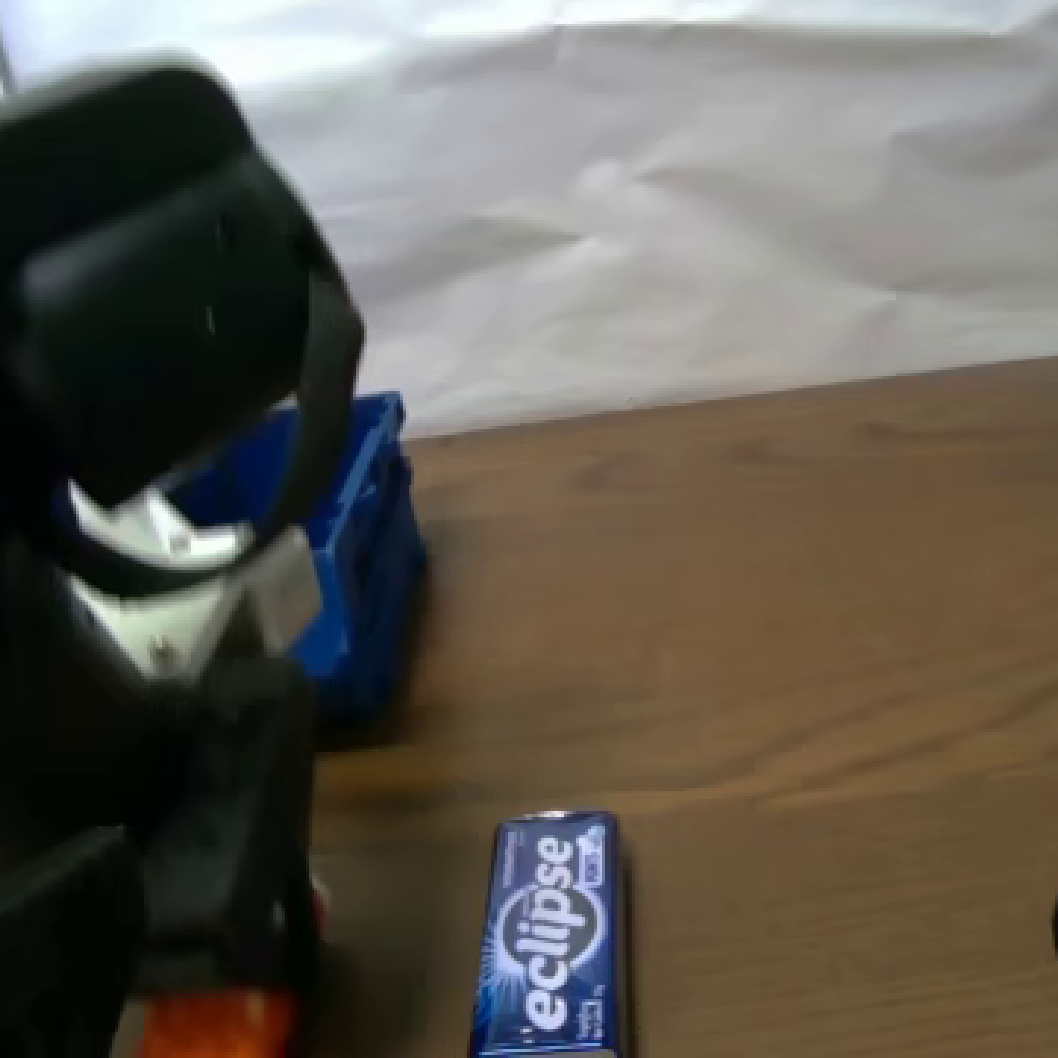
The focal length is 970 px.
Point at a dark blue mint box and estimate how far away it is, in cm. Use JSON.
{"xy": [551, 974], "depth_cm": 25.6}
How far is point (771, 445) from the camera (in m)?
0.560
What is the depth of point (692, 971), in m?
0.275
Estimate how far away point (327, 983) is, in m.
0.287
